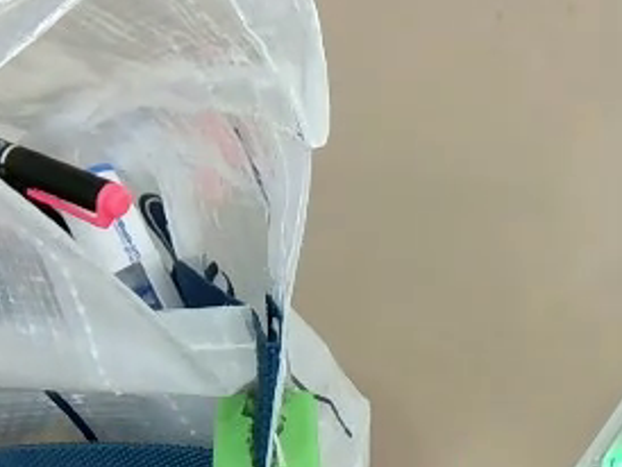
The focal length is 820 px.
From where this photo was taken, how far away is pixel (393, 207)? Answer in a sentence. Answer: Relative to the camera, pixel (393, 207) sits at a depth of 0.45 metres.
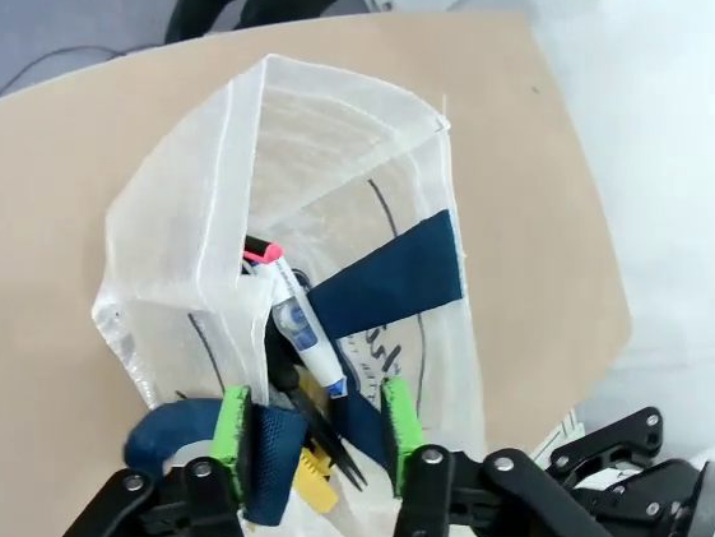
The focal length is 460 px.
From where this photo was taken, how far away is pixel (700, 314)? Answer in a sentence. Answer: Relative to the camera, pixel (700, 314) sits at a depth of 0.98 metres.
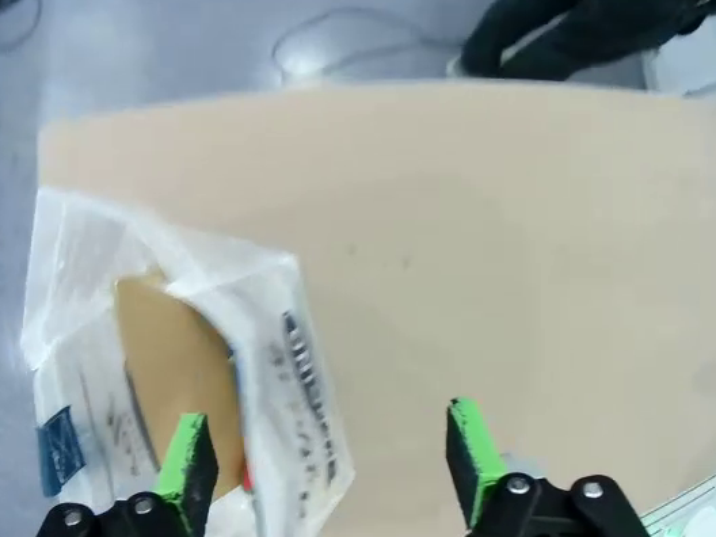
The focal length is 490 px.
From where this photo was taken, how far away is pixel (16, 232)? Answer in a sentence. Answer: Relative to the camera, pixel (16, 232) sits at a depth of 1.23 metres.
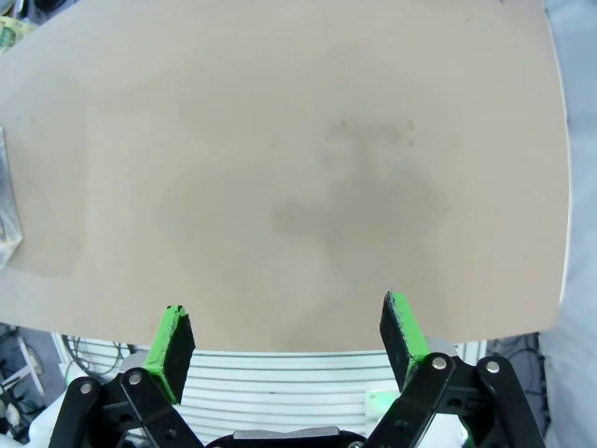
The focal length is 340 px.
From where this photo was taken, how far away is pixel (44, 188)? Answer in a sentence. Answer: Relative to the camera, pixel (44, 188) sits at a depth of 0.47 metres.
